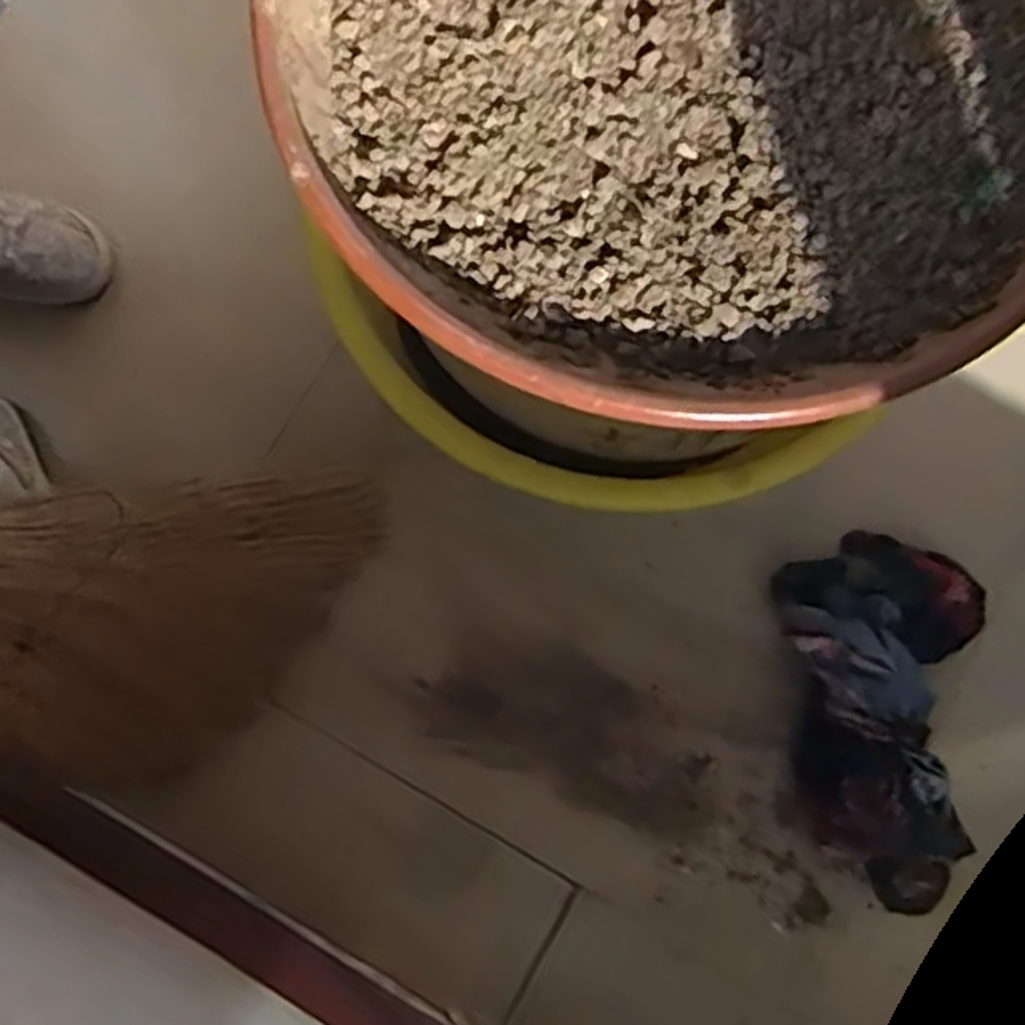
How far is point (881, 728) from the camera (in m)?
0.765
